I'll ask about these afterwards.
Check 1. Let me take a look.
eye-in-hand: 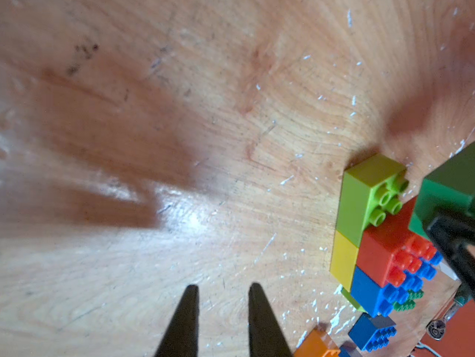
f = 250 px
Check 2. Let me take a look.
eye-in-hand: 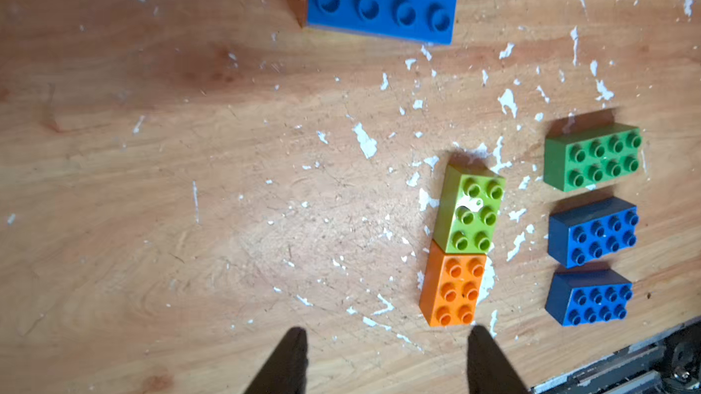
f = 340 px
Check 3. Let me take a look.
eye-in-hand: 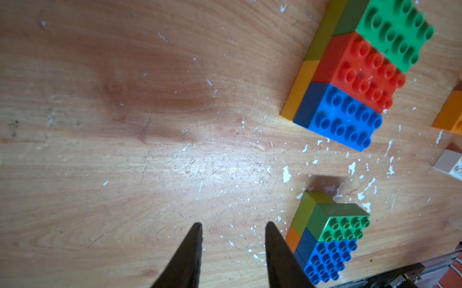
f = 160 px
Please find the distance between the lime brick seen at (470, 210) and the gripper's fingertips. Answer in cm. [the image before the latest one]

About 12.0 cm from the lime brick seen at (470, 210).

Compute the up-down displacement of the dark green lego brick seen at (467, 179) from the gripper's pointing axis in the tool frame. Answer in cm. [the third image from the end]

A correction of 1.9 cm up.

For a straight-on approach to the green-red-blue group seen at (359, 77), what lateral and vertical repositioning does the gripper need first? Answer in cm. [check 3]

8.9 cm to the right and 7.3 cm up.

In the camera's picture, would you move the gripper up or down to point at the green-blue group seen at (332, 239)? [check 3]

Move down in the image.

